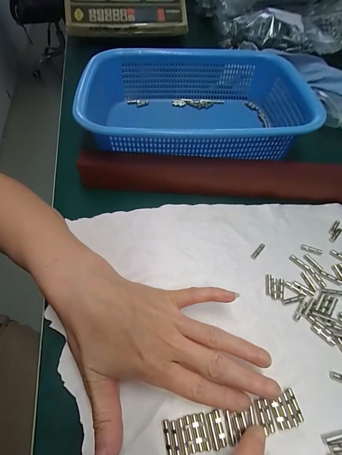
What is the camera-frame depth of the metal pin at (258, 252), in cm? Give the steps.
Edges: (264, 243), (252, 258)
Real span parallel to the image plane ≈ 2.0 cm
Span in pixels = sqrt((264 - 252)^2 + (258 - 243)^2) = 19 px
Focal length ≈ 230 px
Depth = focal length * real span / span in pixels = 230 * 2.0 / 19 = 24.2 cm
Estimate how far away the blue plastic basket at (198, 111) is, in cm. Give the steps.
Edges: (73, 100), (325, 111)
Real span parallel to the image plane ≈ 34.8 cm
Span in pixels = sqrt((325 - 73)^2 + (111 - 100)^2) = 252 px
Depth = focal length * real span / span in pixels = 230 * 34.8 / 252 = 31.8 cm
